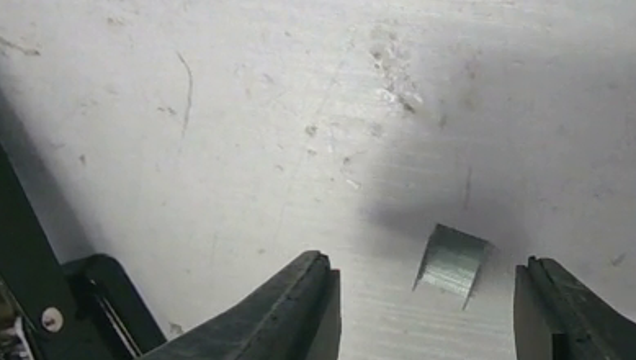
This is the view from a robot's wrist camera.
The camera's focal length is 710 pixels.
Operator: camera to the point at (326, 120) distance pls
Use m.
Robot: 0.160
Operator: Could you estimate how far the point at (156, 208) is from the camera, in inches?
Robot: 7.4
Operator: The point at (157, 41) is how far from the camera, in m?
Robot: 0.169
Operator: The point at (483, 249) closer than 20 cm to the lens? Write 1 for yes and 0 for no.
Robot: 1
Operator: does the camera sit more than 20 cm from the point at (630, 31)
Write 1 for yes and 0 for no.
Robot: 0
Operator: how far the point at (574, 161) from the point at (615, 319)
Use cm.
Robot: 5.0
